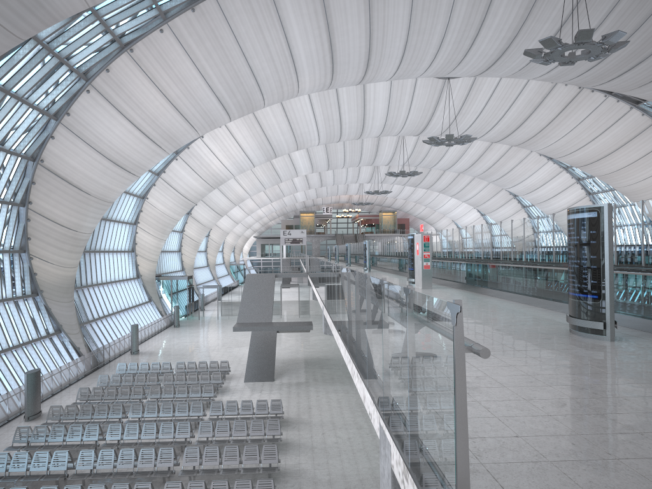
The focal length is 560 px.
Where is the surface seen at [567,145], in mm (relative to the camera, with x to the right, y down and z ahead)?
(21205, -8689, 49552)

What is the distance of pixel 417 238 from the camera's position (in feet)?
62.4

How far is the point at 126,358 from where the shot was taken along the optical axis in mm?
33687

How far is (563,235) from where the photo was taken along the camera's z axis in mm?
14556

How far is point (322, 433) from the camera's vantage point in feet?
63.5

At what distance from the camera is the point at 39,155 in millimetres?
26068

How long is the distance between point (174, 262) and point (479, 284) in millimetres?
50897

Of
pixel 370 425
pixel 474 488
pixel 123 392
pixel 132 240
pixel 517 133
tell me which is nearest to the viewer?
pixel 474 488

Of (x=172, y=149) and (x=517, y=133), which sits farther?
(x=517, y=133)

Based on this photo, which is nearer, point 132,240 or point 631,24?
point 631,24

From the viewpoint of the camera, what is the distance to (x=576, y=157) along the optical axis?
51027 mm

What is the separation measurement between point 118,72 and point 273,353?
15.6m

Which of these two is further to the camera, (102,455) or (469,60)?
(469,60)

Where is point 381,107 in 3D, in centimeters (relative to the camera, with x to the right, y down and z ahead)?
(444, -1102, 4557)

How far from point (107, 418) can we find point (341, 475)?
962cm

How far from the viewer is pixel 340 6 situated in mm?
25971

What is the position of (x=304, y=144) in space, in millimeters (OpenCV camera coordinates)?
(-1887, -8814, 49943)

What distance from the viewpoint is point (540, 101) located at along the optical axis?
147 feet

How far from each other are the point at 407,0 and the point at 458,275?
1450cm

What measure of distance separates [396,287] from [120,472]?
14.2m

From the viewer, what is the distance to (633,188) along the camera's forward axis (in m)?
51.3

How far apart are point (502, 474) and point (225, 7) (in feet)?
81.7

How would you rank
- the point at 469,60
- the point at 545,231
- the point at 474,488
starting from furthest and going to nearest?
the point at 469,60 > the point at 545,231 > the point at 474,488
